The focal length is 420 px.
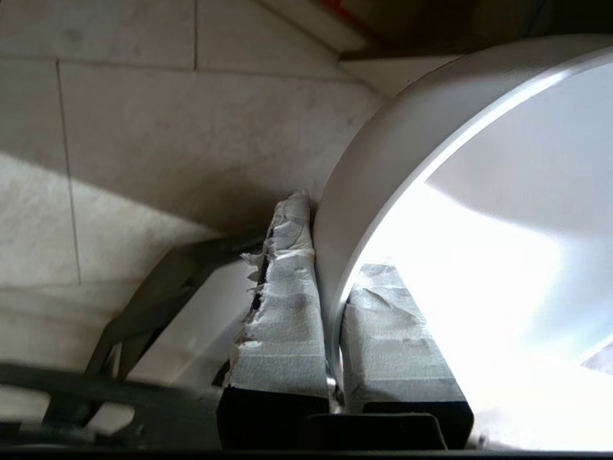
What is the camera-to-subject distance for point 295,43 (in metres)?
0.637

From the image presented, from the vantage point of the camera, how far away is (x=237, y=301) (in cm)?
48.2

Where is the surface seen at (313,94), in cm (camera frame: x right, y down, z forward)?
(1.0, -21.9, 67.5)

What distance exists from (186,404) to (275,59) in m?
0.522

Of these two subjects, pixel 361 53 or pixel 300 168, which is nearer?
pixel 361 53

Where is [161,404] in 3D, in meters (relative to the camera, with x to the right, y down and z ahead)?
(-0.099, 0.118, 0.273)

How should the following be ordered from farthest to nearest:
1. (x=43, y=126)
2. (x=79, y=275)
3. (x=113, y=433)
1. (x=79, y=275)
2. (x=43, y=126)
3. (x=113, y=433)

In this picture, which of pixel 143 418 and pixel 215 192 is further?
pixel 215 192

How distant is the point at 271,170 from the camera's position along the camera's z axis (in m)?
0.693

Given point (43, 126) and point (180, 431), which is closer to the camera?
point (180, 431)

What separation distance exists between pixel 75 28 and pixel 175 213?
0.288 meters

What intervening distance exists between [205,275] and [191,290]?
25mm

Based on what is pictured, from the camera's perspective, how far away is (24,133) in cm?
54.6

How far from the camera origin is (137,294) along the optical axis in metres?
0.591

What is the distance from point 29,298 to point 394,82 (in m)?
0.632

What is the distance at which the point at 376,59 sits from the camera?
518mm

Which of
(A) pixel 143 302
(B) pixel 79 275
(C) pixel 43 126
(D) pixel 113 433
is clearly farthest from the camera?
(B) pixel 79 275

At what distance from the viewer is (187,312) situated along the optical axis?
477mm

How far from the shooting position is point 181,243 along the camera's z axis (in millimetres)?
678

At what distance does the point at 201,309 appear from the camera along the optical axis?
0.478m

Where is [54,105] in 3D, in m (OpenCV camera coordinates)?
(-0.346, -0.171, 0.548)

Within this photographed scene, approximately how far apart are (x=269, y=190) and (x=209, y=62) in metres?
0.220

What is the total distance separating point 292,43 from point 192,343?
1.513ft
